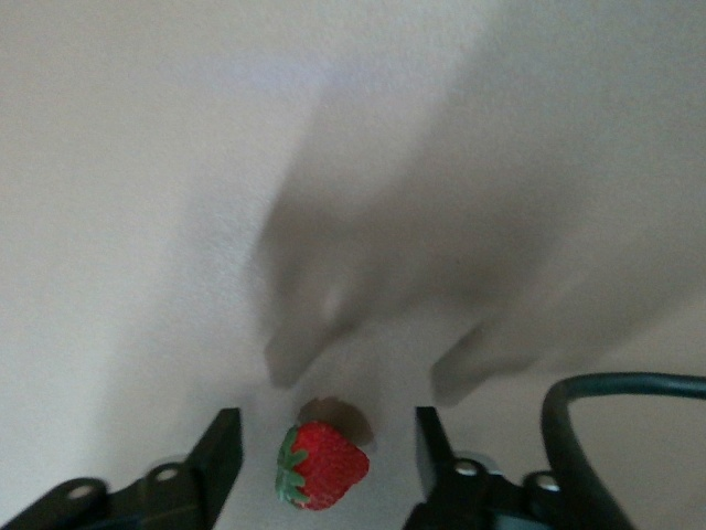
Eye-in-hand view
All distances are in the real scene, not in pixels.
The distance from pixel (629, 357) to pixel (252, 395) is 14.6 cm.
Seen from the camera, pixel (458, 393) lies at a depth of 16.7 cm.
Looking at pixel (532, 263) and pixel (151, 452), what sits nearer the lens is pixel (532, 263).
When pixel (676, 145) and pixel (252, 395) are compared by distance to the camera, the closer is pixel (676, 145).
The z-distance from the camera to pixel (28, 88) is 14.1 cm.
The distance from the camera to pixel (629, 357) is 15.0 cm.
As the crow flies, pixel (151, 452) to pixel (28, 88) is 16.0 cm.
